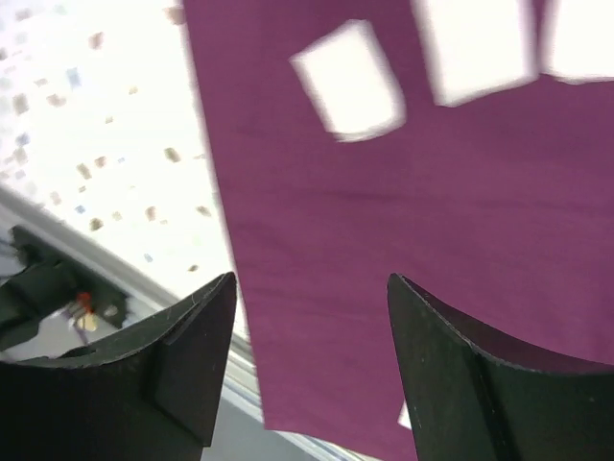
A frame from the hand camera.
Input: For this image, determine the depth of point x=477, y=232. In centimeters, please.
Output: 25.8 centimeters
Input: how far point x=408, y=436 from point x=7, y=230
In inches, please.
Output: 23.5 inches
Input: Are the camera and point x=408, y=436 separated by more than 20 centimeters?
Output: yes
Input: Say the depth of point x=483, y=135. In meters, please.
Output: 0.230 meters
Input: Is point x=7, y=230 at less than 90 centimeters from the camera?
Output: yes
